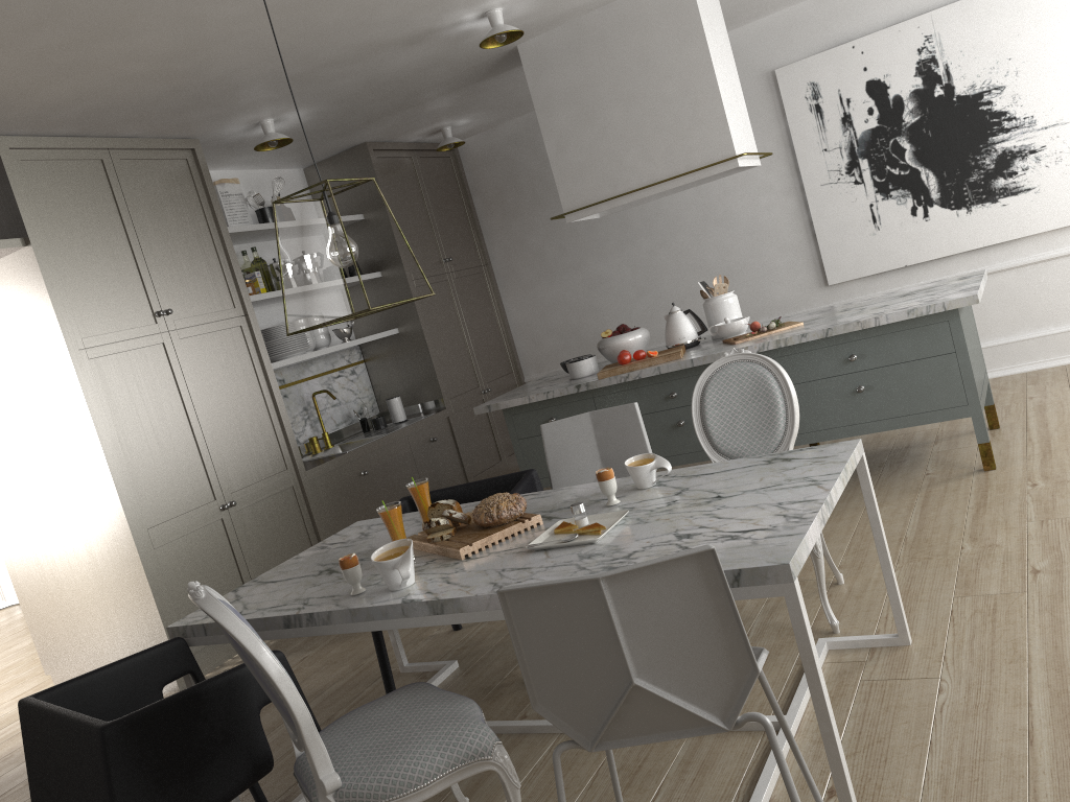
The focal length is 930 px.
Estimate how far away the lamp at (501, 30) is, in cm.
390.9
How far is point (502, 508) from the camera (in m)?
2.539
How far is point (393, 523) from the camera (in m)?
2.508
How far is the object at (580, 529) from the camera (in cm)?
233.4
